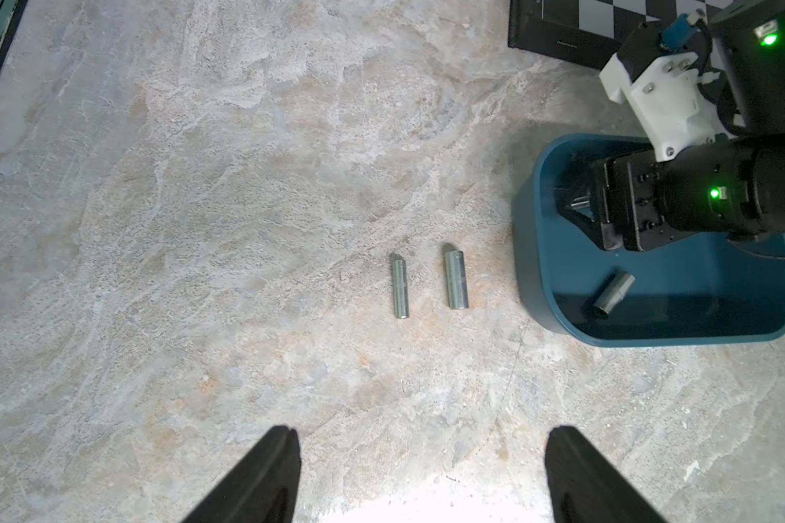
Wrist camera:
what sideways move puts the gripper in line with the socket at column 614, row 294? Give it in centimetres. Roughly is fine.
Just about 18 centimetres right.
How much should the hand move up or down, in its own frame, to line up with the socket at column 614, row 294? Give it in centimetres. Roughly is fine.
Move the gripper 9 centimetres down.
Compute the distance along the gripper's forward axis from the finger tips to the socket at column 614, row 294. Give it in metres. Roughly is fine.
Approximately 0.21 metres.
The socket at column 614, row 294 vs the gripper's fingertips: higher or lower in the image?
The socket at column 614, row 294 is higher in the image.
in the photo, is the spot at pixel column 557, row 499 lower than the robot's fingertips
Yes.
